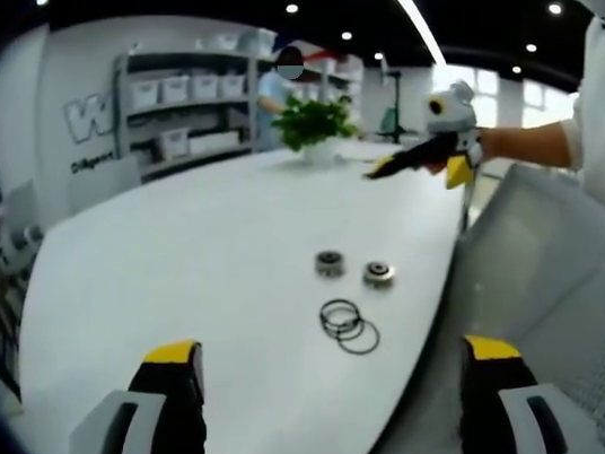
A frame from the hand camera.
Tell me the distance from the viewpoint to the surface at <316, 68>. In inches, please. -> 130.1 inches
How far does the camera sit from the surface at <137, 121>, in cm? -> 195.2 centimetres
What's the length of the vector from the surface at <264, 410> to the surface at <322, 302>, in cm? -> 14.8 centimetres
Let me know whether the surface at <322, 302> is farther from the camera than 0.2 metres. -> yes
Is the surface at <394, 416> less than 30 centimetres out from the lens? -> yes
